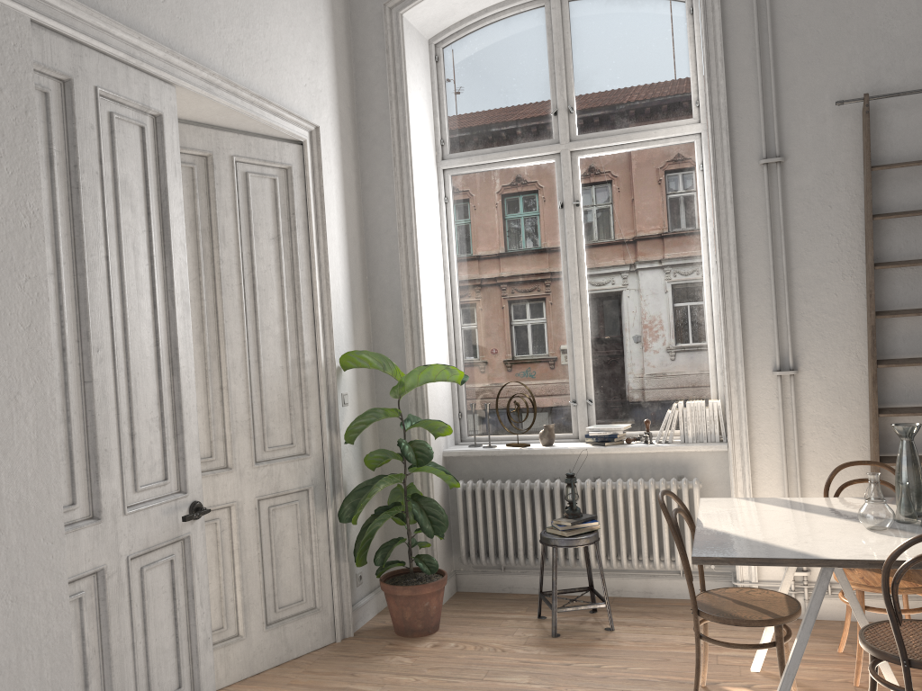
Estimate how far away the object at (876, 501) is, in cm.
316.4
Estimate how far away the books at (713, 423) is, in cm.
487.0
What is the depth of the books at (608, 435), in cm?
503.7
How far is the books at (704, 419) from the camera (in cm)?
486.3
